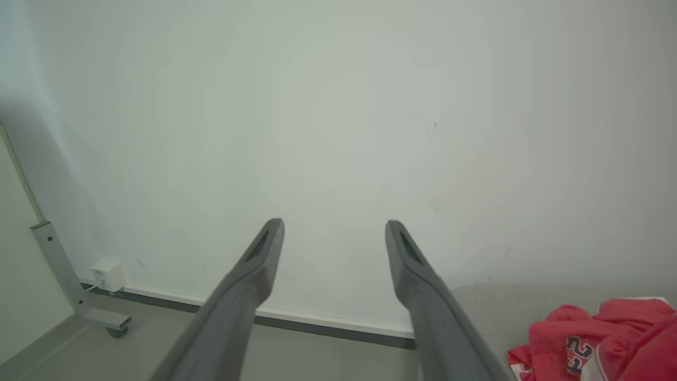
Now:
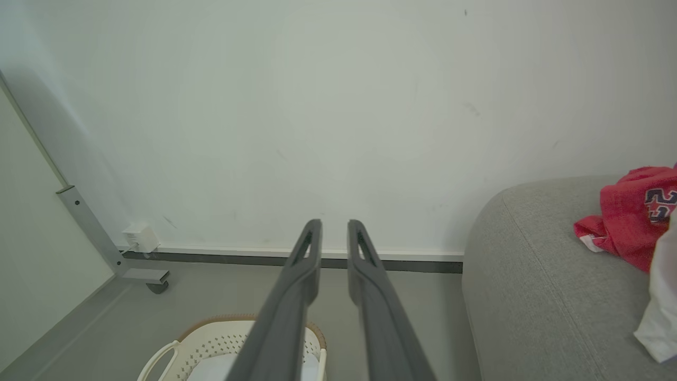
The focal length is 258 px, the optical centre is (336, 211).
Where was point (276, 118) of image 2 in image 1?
[259, 187]
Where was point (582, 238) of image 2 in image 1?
[512, 366]
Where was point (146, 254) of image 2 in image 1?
[111, 292]
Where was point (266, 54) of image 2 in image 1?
[257, 133]
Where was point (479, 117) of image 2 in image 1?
[444, 214]
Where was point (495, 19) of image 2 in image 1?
[460, 136]
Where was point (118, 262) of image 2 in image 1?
[80, 301]
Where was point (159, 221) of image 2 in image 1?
[130, 261]
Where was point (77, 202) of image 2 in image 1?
[50, 238]
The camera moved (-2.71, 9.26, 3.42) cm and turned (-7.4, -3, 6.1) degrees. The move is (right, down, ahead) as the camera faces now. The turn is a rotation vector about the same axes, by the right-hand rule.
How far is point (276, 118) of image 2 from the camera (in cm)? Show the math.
In image 1: (259, 187)
Lens distortion: small
Corrected for the turn = (259, 187) rotated by (7.4, 3, -6.1) degrees = (268, 161)
Shift in y = 161 − 118 = 43 px
Pixels from centre = 161 − 211 = -50 px
Depth = (focal length × move down − pixels from centre × move ahead) ÷ shift = (258 × 9.26 − (-50) × 3.42) ÷ 43 = (2389.08 − (-171)) ÷ 43 = 2560.08 ÷ 43 = 59.5 cm
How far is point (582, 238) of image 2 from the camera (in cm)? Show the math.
In image 1: (512, 366)
Lens distortion: too large to triangulate
Depth by eye ≈ 27.1 cm
